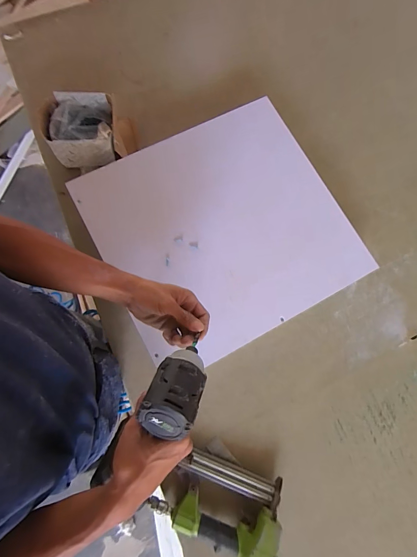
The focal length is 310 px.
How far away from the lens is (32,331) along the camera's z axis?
36.4 cm

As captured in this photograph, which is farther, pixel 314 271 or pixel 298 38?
pixel 298 38

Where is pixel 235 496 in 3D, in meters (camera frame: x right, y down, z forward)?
(0.051, 0.419, 0.605)

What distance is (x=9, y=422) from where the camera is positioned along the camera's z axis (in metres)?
0.31

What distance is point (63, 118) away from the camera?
2.237 ft

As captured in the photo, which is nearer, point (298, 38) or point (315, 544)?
point (315, 544)

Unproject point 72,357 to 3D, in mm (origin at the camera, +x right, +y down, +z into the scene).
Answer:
(-190, 110, 441)

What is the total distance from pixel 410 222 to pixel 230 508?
2.411 feet

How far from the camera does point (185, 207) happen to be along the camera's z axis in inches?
26.25

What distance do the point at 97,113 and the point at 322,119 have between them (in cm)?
55.6

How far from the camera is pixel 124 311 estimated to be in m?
0.68

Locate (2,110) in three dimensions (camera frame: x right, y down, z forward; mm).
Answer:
(-1003, -819, 1530)

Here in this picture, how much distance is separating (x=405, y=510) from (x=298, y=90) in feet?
3.29

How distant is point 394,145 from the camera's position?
77.4cm

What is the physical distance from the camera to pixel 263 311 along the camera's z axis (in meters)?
0.64

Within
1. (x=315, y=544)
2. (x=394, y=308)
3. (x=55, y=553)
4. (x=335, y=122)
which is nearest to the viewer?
(x=55, y=553)

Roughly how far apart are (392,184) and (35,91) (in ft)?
2.94

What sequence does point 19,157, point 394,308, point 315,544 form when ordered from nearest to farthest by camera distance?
point 315,544 → point 394,308 → point 19,157

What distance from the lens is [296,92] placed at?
845mm

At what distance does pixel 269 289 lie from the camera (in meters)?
0.65

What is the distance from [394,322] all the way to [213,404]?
1.455ft

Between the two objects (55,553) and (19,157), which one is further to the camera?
(19,157)

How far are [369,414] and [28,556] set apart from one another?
615 mm
